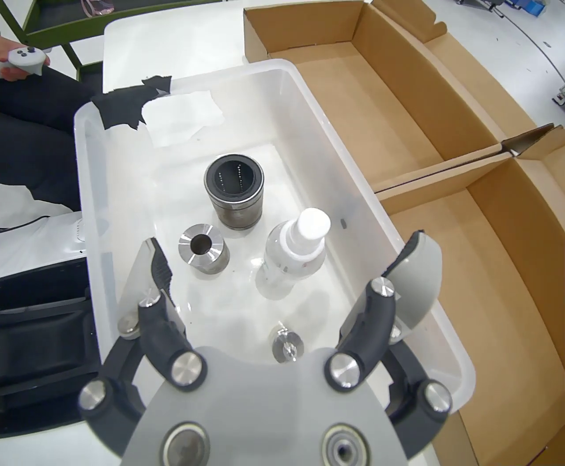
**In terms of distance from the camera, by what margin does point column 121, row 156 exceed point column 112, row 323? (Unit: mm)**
95

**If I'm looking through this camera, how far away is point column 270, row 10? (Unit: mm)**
292

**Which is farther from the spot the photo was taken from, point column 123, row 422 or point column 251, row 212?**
point column 251, row 212

